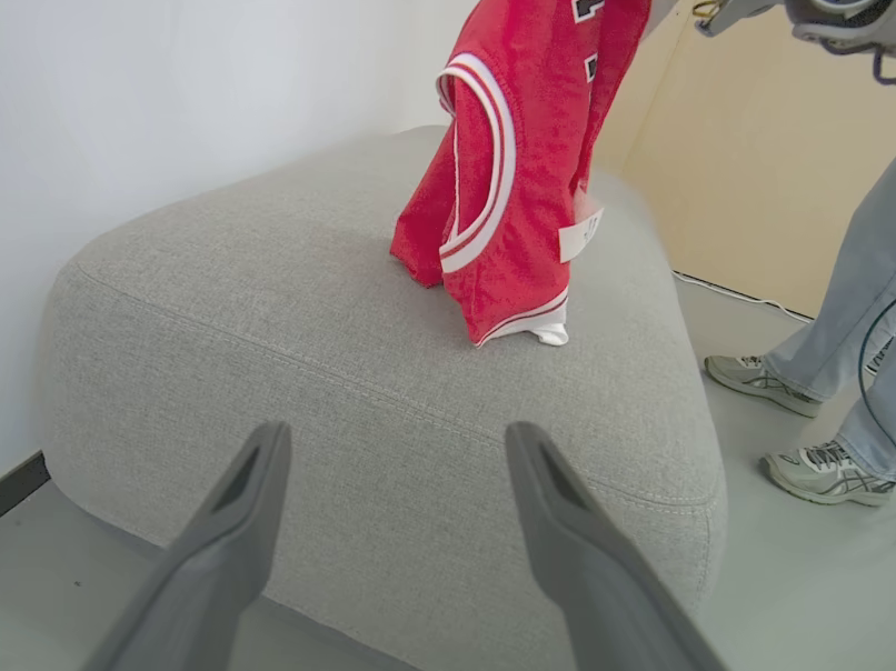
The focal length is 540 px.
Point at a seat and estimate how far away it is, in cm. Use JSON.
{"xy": [321, 342], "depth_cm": 35.7}
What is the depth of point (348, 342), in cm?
35.9
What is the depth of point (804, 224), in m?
1.48
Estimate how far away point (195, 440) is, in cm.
36.6
